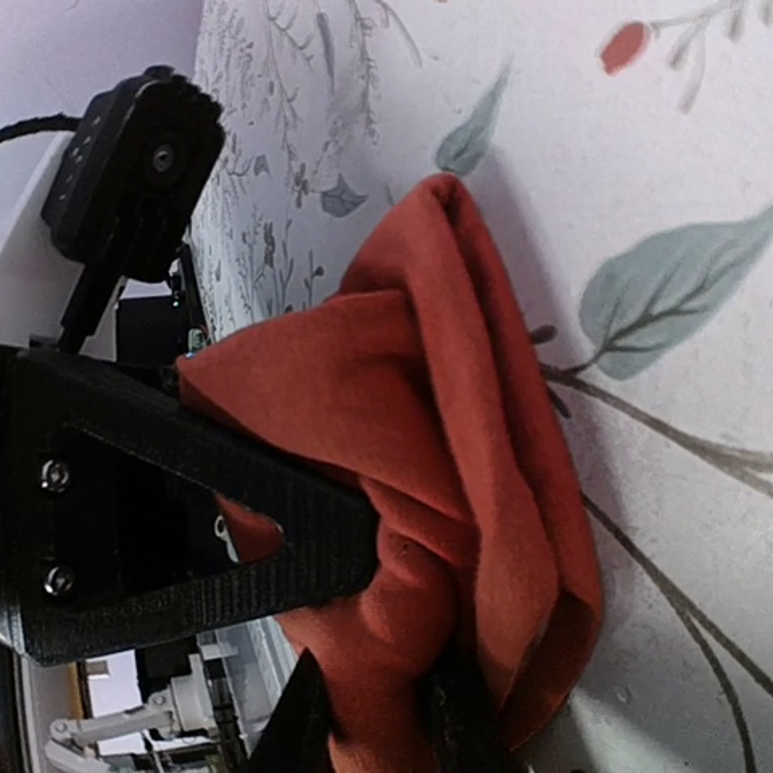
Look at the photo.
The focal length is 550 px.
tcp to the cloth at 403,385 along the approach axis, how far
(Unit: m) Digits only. 0.012
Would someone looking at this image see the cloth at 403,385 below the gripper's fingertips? no
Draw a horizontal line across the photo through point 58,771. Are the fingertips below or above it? above
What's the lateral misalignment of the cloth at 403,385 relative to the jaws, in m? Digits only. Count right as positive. 0.003
